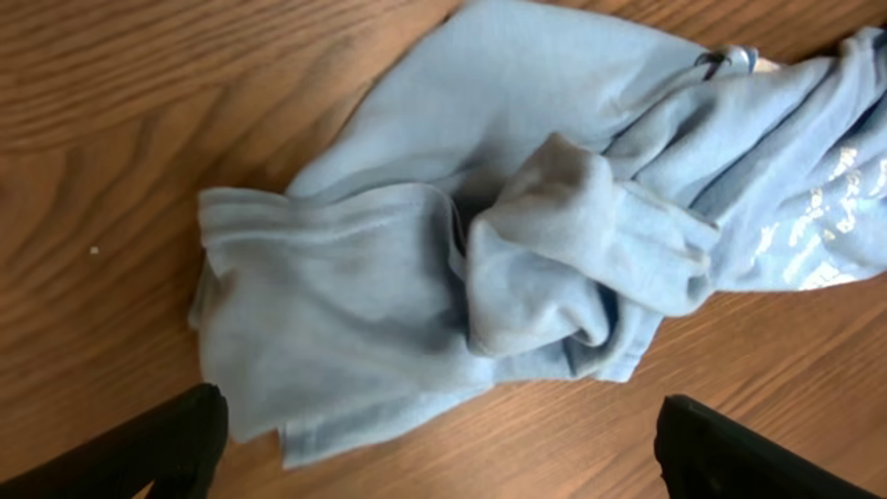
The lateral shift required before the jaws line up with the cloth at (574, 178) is 4.5 cm right.
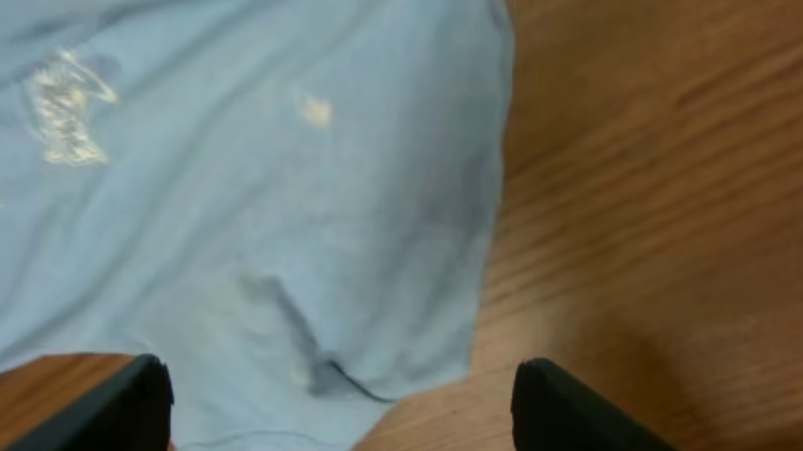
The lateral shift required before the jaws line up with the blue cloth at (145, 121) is 10.1 cm left.
